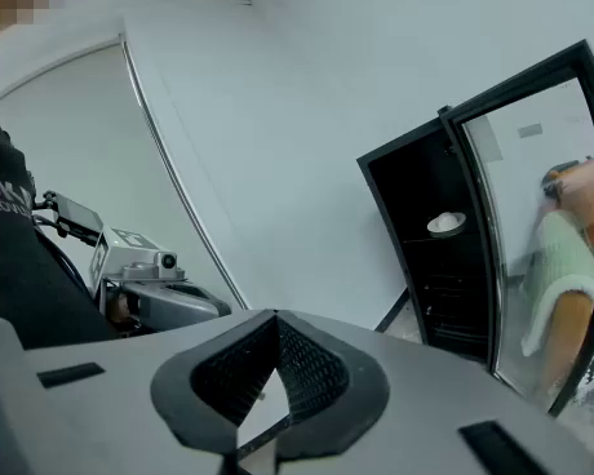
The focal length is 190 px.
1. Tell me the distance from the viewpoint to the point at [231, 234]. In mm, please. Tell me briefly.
It's about 816 millimeters away.
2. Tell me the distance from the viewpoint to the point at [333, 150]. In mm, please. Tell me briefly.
It's about 1064 millimeters away.
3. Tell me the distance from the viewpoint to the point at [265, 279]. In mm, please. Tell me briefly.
It's about 881 millimeters away.
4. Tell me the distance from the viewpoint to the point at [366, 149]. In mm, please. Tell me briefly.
It's about 1160 millimeters away.
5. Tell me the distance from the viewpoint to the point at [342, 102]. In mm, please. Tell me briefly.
It's about 1102 millimeters away.
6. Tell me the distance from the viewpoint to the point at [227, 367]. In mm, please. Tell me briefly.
It's about 73 millimeters away.
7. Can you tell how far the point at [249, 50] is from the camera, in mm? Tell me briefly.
836 millimeters.
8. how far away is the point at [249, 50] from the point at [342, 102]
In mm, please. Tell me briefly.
roughly 670 millimeters
